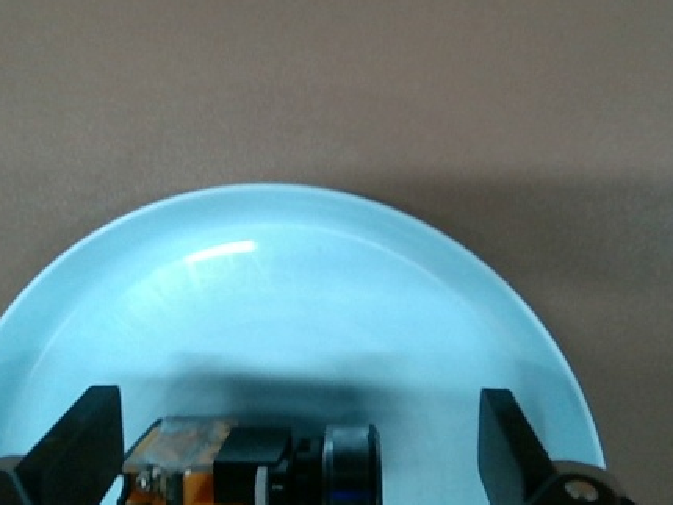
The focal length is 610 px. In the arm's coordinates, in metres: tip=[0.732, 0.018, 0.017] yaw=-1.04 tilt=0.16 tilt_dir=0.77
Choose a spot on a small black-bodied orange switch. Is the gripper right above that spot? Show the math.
Small black-bodied orange switch: pixel (248, 499)
Going straight down, the gripper lands at: (305, 407)
Error right in the picture ≈ -0.012 m
Error up in the picture ≈ -0.014 m
Picture right, in the arm's axes = (cos(yaw), sin(yaw)) = (cos(-1.04), sin(-1.04)) = (0.506, -0.862)
Picture up, in the arm's axes = (-sin(yaw), cos(yaw)) = (0.862, 0.506)
Move = error right · picture right + error up · picture up = -0.012 · (0.506, -0.862) + (-0.014) · (0.862, 0.506) = (-0.018, 0.003) m
Target = tip + move = (0.732, 0.018) + (-0.018, 0.003) = (0.714, 0.021) m
Length of the move = √((-0.018)² + 0.003²) = 0.018 m
Lined up (within 0.02 m)? 0.018 < 0.02, so yes
